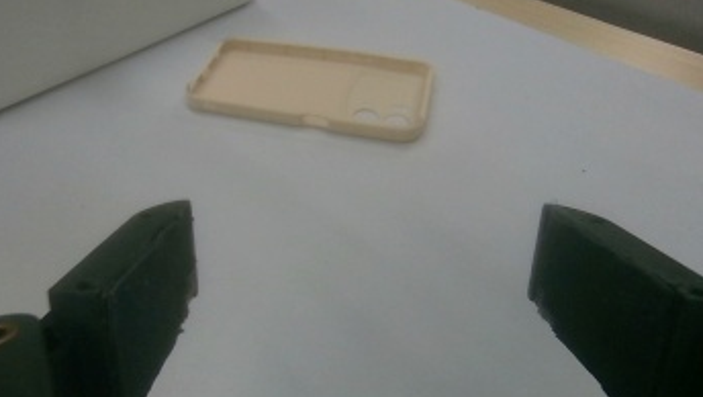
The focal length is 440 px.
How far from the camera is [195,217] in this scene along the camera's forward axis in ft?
0.774

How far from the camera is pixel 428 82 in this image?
0.303 metres

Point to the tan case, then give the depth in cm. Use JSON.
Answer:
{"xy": [315, 89], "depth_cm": 30.8}

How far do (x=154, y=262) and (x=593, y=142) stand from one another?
0.268 metres

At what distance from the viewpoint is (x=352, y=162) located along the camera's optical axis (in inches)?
10.41

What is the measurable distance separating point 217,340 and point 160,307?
12.7 cm

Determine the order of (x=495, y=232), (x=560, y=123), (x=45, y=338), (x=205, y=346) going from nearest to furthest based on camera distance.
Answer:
(x=45, y=338) < (x=205, y=346) < (x=495, y=232) < (x=560, y=123)

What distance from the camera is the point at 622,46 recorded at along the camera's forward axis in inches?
13.42

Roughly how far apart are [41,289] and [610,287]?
0.771ft

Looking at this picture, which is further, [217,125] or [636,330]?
[217,125]

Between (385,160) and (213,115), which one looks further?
(213,115)

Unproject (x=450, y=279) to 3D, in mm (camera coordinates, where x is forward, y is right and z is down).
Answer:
(216, 47, 38)

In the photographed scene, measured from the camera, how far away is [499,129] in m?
0.281

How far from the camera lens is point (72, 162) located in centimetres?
25.9

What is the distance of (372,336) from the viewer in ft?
0.647

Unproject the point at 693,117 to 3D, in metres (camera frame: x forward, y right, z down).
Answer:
(0.283, 0.208, -0.049)

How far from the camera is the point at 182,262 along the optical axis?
0.288ft

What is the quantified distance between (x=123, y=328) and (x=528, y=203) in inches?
8.68
